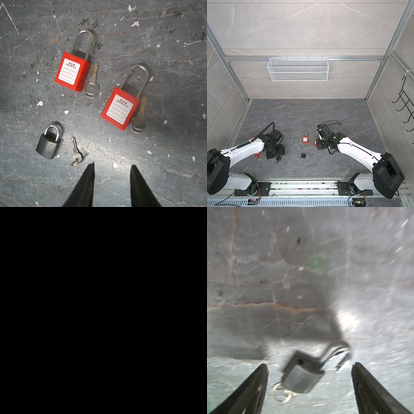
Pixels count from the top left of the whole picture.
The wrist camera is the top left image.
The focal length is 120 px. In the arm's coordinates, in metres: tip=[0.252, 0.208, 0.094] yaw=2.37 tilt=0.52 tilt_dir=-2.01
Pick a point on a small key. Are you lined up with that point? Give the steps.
Small key: at (76, 154)
Where the gripper would land: (121, 139)
Gap right in the image ≈ -0.072 m
Gap up in the image ≈ -0.024 m
Image right, in the arm's axes = (cos(yaw), sin(yaw)) = (cos(2.37), sin(2.37)) = (-0.717, 0.697)
Image up, in the arm's axes = (-sin(yaw), cos(yaw)) = (-0.697, -0.717)
Move = gap right × image right + gap up × image up = -0.072 × (-0.717, 0.697) + (-0.024) × (-0.697, -0.717) = (0.068, -0.033) m
Target = tip + move = (0.252, 0.208) + (0.068, -0.033) = (0.320, 0.175) m
Distance to move = √(0.068² + (-0.033)²) = 0.076 m
Lined up (within 0.02 m)? 0.076 ≥ 0.02, so no
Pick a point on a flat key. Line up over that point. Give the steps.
Flat key: at (92, 80)
Where the gripper would land: (121, 139)
Gap right in the image ≈ -0.045 m
Gap up in the image ≈ 0.086 m
Image right, in the arm's axes = (cos(yaw), sin(yaw)) = (cos(2.37), sin(2.37)) = (-0.717, 0.697)
Image up, in the arm's axes = (-sin(yaw), cos(yaw)) = (-0.697, -0.717)
Move = gap right × image right + gap up × image up = -0.045 × (-0.717, 0.697) + 0.086 × (-0.697, -0.717) = (-0.028, -0.093) m
Target = tip + move = (0.252, 0.208) + (-0.028, -0.093) = (0.224, 0.115) m
Distance to move = √((-0.028)² + (-0.093)²) = 0.097 m
Lined up before the move (within 0.02 m)? 0.097 ≥ 0.02, so no
